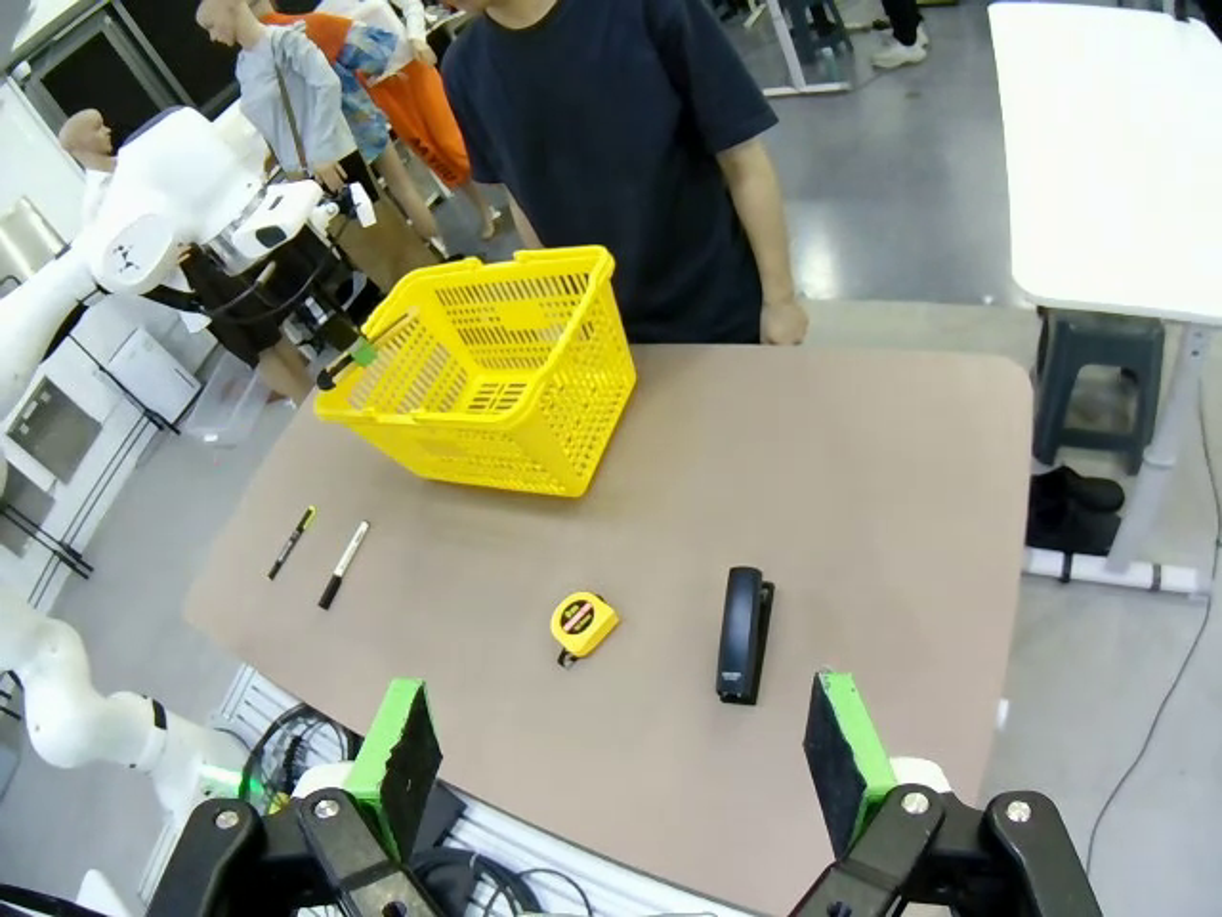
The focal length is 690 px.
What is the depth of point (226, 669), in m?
2.212
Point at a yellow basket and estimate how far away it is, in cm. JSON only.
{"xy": [499, 383], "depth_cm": 98.7}
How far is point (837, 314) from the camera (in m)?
2.078
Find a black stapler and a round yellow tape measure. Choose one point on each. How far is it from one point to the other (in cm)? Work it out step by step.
Black stapler: pixel (749, 597), depth ≈ 58.6 cm
Round yellow tape measure: pixel (583, 619), depth ≈ 67.8 cm
Gap in the image plane ≈ 15.2 cm
Depth gap = 67.8 - 58.6 = 9.2 cm
Straight-line distance = √(gap in the image plane² + depth gap²) = √(15.2² + 9.2²) = 17.8 cm
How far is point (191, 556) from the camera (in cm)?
271.8
